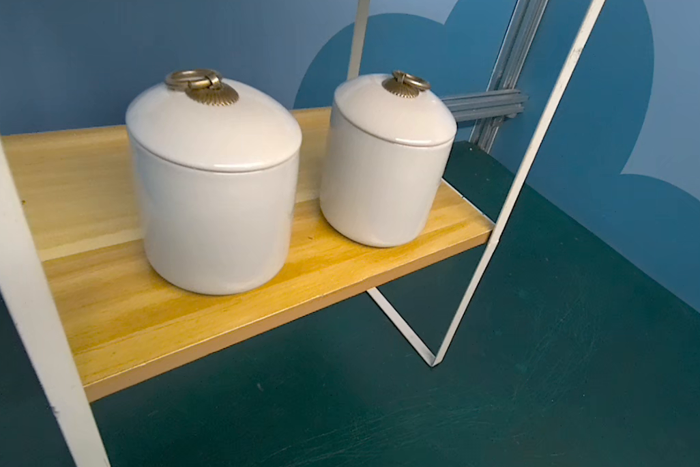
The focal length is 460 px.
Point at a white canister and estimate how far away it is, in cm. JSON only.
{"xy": [213, 136], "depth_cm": 18.8}
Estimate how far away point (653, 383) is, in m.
0.519
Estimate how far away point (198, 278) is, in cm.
22.2
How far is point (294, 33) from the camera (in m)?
0.536
